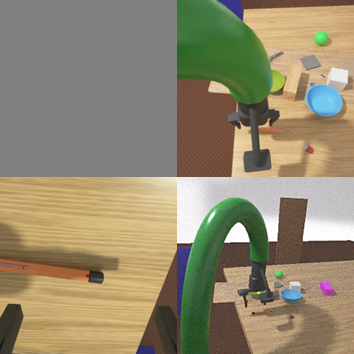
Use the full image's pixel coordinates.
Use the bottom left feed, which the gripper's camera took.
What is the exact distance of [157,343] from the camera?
1.589m

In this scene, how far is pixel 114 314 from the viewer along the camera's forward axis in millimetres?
185

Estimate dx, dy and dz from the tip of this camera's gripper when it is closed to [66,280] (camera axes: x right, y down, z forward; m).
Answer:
(-0.017, -0.015, 0.041)

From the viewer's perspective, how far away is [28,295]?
0.549 ft

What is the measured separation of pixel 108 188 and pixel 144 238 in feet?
0.140

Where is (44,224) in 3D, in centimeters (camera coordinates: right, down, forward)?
(-2.8, -2.6, 13.2)

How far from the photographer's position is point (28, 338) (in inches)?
7.88

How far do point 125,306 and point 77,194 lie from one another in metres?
0.104

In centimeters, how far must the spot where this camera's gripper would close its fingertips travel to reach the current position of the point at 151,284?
6.9

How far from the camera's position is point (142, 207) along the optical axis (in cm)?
12.8

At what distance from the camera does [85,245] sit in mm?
142

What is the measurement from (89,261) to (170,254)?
0.058m

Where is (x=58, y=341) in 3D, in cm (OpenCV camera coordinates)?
(-2.9, 7.5, 20.6)

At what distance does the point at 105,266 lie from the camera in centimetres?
15.3

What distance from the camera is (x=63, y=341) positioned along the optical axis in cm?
20.6

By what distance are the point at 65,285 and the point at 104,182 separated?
8.1cm

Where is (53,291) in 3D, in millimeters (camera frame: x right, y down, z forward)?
(-28, 21, 166)

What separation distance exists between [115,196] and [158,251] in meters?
0.051

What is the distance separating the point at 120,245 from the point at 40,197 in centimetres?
6.0

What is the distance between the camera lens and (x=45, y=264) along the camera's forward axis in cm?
15.0
